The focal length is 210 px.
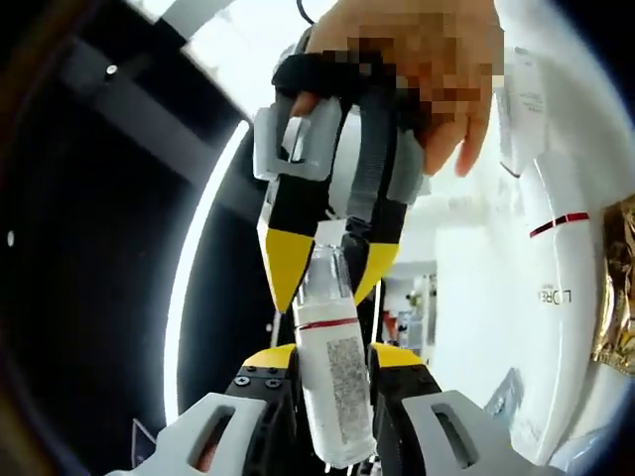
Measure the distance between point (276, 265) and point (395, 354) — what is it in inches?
2.81

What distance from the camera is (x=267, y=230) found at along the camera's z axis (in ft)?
0.283

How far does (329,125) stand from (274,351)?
0.106 m

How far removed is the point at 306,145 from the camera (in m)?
0.078

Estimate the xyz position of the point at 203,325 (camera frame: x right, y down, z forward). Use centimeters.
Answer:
(-135.9, 82.6, 190.9)

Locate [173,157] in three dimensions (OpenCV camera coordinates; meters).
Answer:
(-1.561, -0.939, 1.537)

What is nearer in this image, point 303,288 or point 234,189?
point 303,288

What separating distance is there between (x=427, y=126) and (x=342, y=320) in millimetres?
104

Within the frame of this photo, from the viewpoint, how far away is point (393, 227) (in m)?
0.110

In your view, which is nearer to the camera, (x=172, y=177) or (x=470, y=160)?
(x=470, y=160)

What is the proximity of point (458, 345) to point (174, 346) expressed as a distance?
1834 mm

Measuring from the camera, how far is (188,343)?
5.557ft

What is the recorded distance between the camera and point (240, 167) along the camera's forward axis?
8.028ft

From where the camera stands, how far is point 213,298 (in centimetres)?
207.4

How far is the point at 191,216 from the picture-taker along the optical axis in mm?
1634

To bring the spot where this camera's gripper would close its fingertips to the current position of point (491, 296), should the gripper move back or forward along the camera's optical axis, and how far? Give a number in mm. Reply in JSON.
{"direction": "forward", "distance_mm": 76}

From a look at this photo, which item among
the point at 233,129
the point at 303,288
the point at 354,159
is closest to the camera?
the point at 303,288

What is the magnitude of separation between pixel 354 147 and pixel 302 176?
300.0cm

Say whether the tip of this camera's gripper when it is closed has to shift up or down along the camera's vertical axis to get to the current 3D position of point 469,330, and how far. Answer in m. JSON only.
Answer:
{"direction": "down", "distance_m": 0.091}

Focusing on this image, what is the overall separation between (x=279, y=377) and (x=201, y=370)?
2.536 meters

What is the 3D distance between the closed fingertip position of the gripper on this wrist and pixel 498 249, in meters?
0.213

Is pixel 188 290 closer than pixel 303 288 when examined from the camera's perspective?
No

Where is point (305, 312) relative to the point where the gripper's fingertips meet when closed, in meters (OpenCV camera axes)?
(-0.009, -0.019, -0.023)

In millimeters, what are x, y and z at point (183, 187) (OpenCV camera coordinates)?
(-1459, -628, 1683)

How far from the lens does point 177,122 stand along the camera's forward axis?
4.913 ft

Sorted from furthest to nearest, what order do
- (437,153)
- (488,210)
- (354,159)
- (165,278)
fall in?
(354,159), (165,278), (488,210), (437,153)

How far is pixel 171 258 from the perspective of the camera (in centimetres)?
157.4
